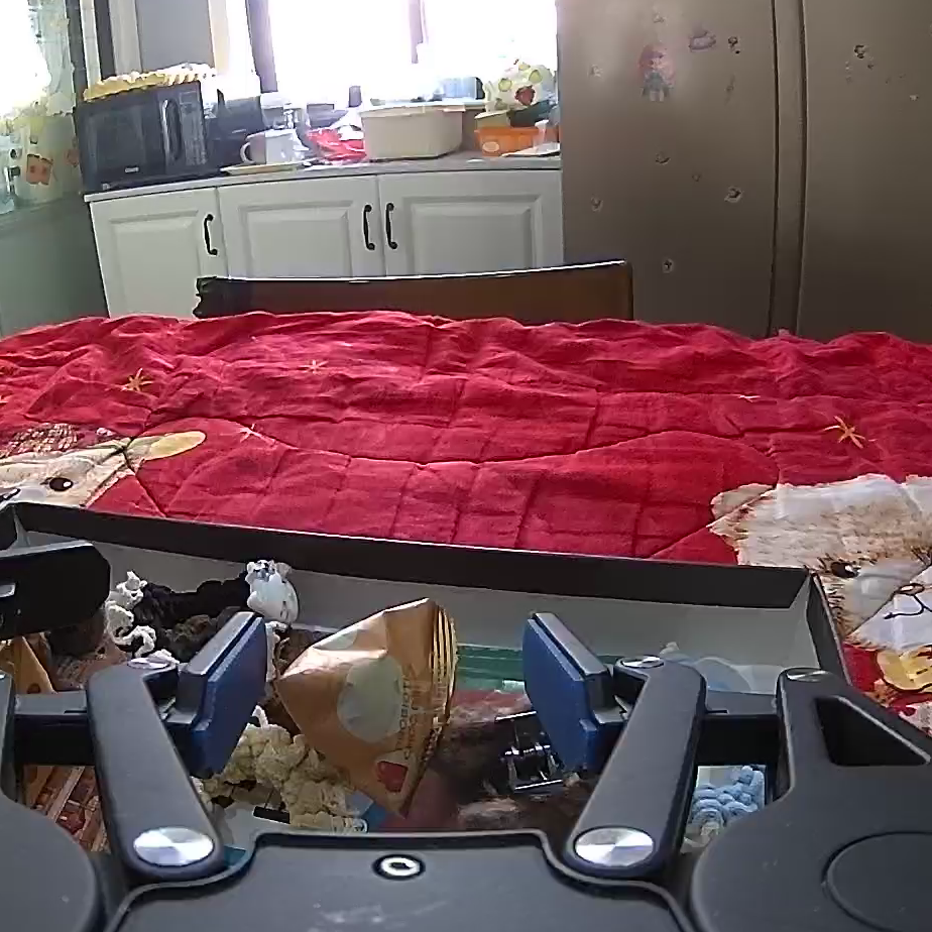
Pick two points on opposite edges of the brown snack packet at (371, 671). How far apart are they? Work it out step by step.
Actual span ≈ 3.8 cm
Edges: (332, 635), (438, 735)
Apparent span = √((438 − 332)² + (735 − 635)²) = 146 px
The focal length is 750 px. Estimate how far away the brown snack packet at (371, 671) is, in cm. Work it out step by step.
Distance from the camera = focal length × actual span ÷ apparent span = 750 × 3.8 ÷ 146 = 19.5 cm
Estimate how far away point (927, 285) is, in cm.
110.5
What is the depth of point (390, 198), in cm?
173.7
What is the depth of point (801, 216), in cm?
115.0
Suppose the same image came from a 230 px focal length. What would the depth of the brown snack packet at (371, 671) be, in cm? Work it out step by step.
Distance from the camera = focal length × actual span ÷ apparent span = 230 × 3.8 ÷ 146 = 6.0 cm
